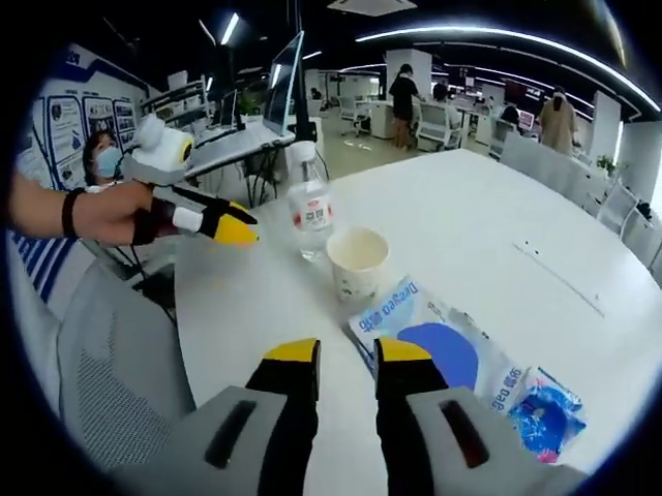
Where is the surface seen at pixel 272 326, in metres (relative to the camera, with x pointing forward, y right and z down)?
(0.248, -0.084, 0.104)

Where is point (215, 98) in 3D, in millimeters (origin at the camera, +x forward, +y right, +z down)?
(3200, -2543, -2938)

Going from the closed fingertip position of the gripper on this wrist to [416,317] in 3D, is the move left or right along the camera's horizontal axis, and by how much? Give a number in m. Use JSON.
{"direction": "right", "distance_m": 0.079}

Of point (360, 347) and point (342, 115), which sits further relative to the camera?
point (342, 115)

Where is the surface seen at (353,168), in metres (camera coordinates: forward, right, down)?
(2.630, 0.162, -0.920)

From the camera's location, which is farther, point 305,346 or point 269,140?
point 269,140

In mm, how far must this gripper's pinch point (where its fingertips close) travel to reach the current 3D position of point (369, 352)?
102

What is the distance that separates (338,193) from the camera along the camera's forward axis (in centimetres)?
50.8

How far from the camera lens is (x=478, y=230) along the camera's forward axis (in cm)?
37.4

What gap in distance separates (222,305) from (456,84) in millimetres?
3761

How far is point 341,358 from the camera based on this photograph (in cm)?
21.4

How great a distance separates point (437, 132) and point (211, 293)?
2.897 meters

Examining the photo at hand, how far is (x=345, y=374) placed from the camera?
0.654 ft

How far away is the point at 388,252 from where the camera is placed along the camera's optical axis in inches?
8.81

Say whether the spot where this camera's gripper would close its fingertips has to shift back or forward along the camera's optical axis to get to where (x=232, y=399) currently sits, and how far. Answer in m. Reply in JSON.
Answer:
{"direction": "back", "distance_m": 0.078}

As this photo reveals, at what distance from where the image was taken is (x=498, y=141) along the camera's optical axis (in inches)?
75.97

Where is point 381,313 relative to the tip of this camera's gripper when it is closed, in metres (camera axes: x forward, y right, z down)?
(0.110, 0.035, 0.026)

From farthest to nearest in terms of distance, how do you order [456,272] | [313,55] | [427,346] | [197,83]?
[313,55]
[197,83]
[456,272]
[427,346]

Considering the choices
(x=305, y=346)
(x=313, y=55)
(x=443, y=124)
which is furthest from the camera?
(x=313, y=55)

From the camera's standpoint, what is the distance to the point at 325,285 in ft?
0.974

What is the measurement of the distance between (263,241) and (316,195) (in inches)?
6.66

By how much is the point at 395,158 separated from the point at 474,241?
2.897m

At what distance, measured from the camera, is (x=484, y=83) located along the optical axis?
9.938 ft

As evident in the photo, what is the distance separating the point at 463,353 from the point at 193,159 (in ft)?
2.099

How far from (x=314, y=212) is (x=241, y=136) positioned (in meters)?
0.431

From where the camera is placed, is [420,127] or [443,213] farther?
[420,127]

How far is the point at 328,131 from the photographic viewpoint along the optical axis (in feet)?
13.699
